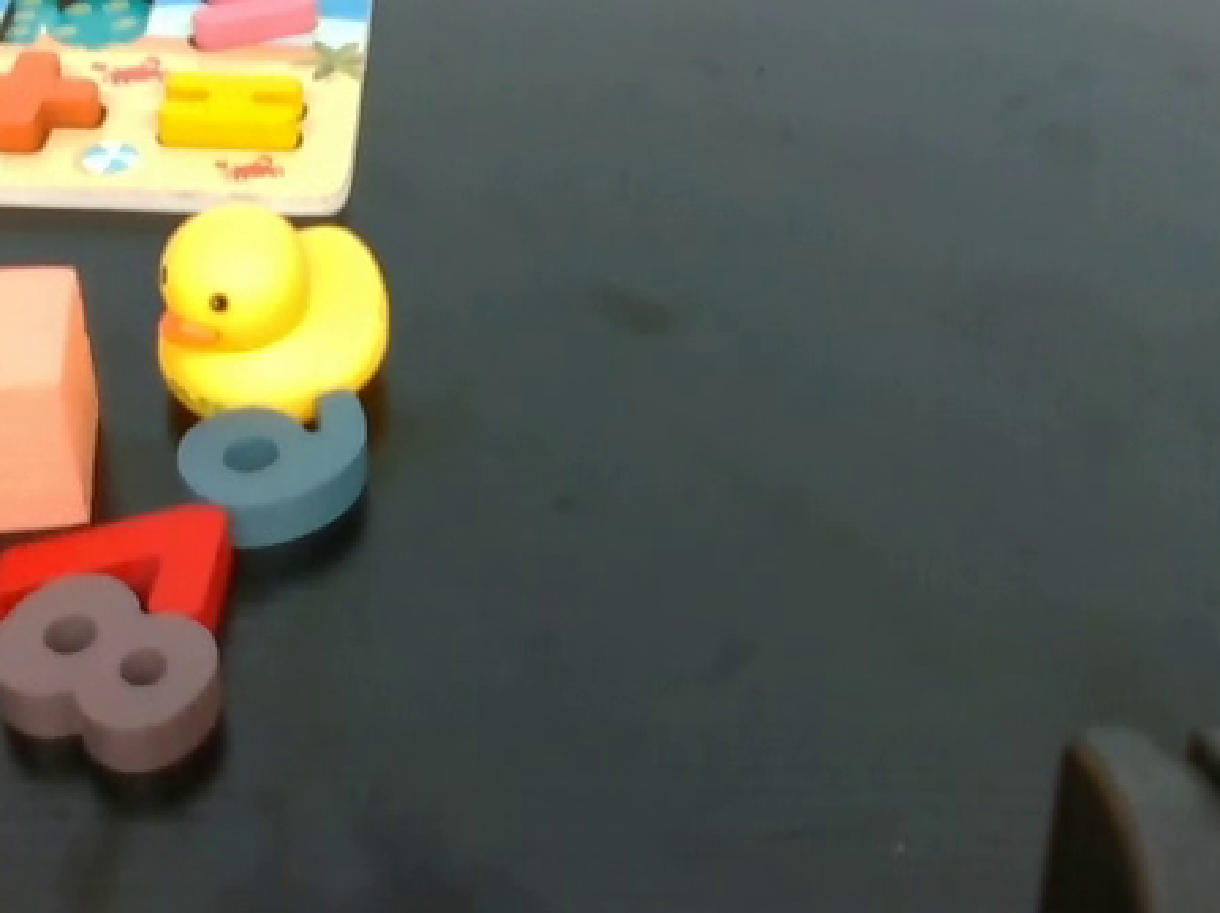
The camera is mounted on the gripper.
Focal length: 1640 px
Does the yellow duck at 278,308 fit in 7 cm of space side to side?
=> yes
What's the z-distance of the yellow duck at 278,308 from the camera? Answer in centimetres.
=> 29.7 cm
